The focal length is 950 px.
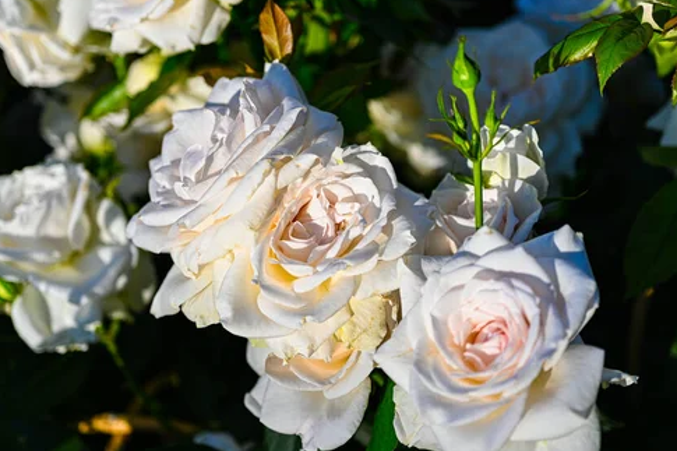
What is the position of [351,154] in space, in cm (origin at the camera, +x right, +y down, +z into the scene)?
(1, -4, 56)

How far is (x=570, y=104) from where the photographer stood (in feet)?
3.07

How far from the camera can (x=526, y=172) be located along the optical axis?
0.58m

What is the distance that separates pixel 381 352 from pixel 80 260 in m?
0.45

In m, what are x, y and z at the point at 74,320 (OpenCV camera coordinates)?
(-0.23, 0.08, 0.82)

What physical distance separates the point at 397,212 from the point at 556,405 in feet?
0.47

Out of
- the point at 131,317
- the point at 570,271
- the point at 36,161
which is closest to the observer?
the point at 570,271

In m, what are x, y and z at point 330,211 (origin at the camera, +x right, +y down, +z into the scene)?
(0.00, -0.01, 0.54)

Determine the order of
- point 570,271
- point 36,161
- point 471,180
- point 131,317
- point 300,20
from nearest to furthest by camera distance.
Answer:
point 570,271, point 471,180, point 300,20, point 131,317, point 36,161

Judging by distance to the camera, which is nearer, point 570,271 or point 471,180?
point 570,271

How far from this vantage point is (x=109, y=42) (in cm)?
89

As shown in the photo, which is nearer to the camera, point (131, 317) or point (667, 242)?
point (667, 242)

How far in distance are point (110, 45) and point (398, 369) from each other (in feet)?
1.55

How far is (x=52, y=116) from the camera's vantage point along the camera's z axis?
1.05 metres

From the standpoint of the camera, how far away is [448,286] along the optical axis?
1.57 ft

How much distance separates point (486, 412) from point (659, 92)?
2.23 feet

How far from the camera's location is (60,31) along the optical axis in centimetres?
86

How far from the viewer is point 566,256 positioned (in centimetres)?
48

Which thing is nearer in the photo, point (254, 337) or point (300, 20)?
point (254, 337)

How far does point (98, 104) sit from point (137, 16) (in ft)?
0.74

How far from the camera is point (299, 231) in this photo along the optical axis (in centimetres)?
54

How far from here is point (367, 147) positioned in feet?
1.84

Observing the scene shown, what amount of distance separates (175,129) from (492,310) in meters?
0.24
